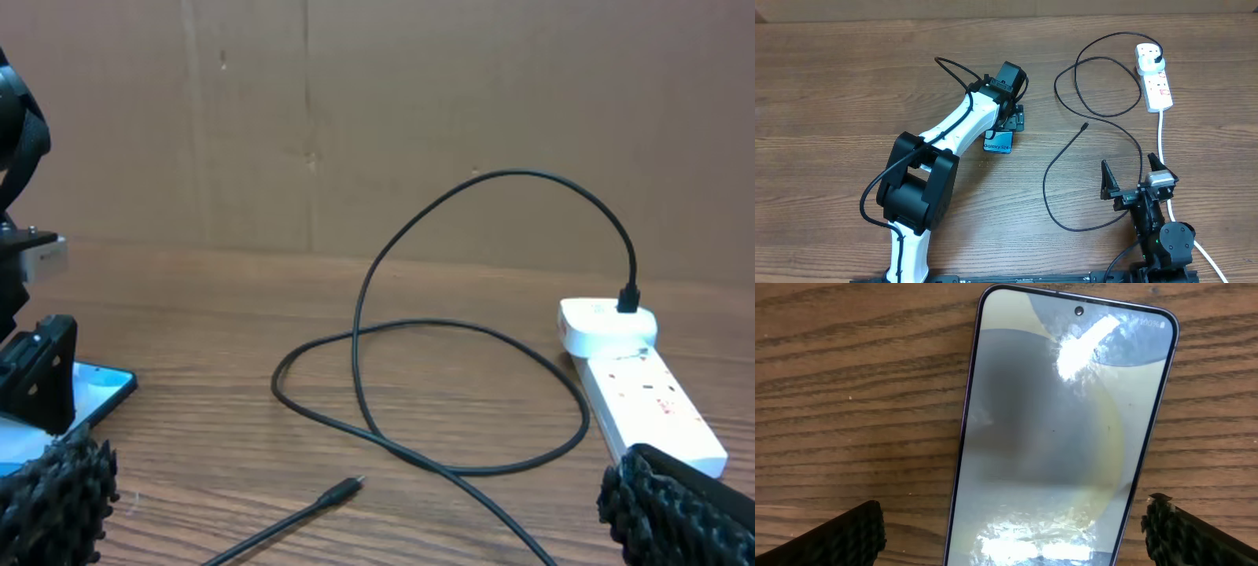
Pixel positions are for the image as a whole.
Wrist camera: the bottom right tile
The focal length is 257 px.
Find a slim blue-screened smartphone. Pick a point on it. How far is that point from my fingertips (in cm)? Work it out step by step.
Where the fingertips would meet: pixel (1004, 515), depth ≈ 9.5 cm
Slim blue-screened smartphone: pixel (1060, 424), depth ≈ 10.3 cm
Ahead = object depth − fingertip depth = 10.3 − 9.5 = 0.8 cm
Right of the fingertips ≈ 2.2 cm
Down from the fingertips ≈ -3.4 cm
Total distance = √(ahead² + right² + down²) = √(0.8² + 2.2² + (-3.4)²) = 4.1 cm
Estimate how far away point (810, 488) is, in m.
0.12
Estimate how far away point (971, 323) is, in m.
0.10
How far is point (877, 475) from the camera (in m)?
0.12
